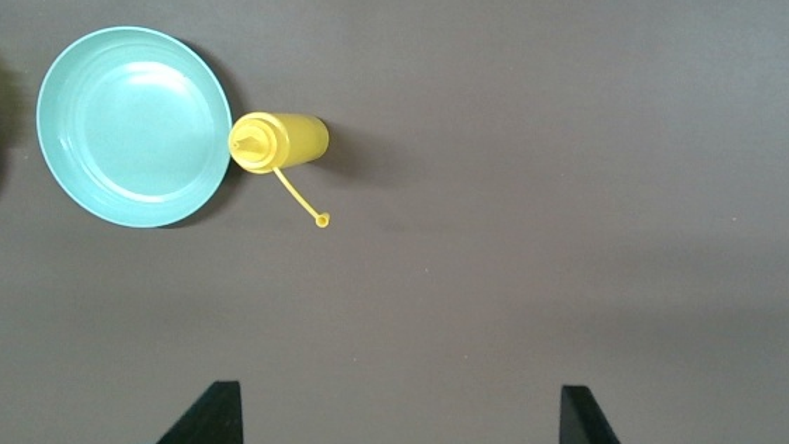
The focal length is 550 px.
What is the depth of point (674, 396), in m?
0.588
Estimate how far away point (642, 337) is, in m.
0.579
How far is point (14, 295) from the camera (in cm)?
59.6
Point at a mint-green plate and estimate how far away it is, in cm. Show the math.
Location: (134, 118)
Edge pixels: (134, 27), (134, 226)
Apparent size = 226 - 27 = 199 px
True size: about 19.9 cm
Distance = focal length * true size / apparent size = 550 * 19.9 / 199 = 55.0 cm
